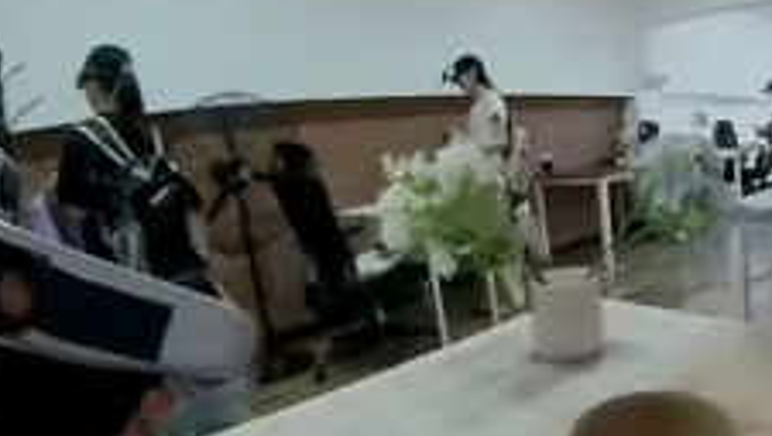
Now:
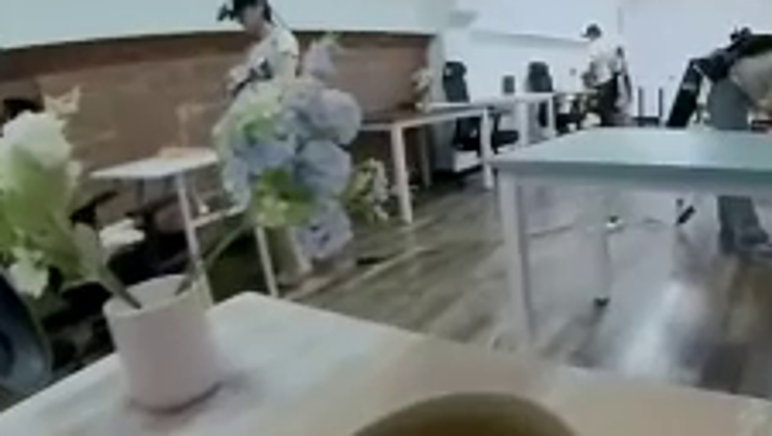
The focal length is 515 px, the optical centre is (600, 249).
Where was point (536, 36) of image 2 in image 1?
[723, 95]
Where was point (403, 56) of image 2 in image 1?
[603, 117]
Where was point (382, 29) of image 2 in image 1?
[584, 93]
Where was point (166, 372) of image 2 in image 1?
[575, 333]
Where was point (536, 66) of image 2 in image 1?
[722, 124]
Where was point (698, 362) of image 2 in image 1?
out of view
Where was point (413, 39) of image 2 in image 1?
[612, 101]
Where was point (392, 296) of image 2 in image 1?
hidden
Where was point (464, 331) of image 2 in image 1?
hidden
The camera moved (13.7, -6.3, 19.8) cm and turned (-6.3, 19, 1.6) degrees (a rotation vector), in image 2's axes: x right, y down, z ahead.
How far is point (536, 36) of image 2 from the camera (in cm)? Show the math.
In image 1: (723, 95)
Lens distortion: too large to triangulate
Estimated depth ≈ 496.2 cm
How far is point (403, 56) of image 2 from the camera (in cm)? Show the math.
In image 1: (603, 117)
Lens distortion: too large to triangulate
Estimated depth ≈ 398.1 cm
